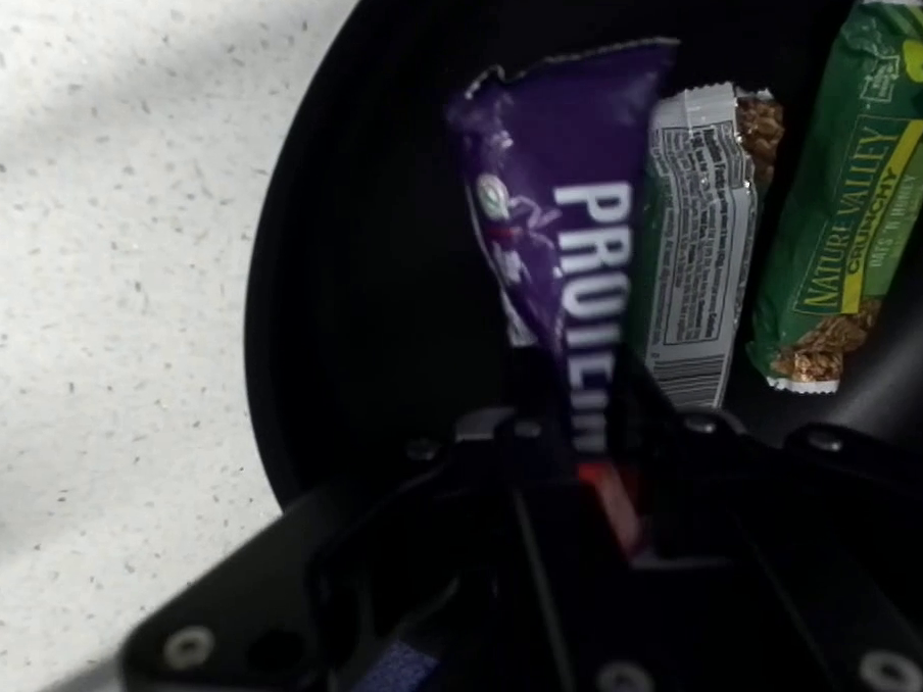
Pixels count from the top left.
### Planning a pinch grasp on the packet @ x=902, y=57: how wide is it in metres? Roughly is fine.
0.04

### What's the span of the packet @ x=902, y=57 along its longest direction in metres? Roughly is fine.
0.13

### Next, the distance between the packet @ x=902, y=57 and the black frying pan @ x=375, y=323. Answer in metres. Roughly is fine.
0.17

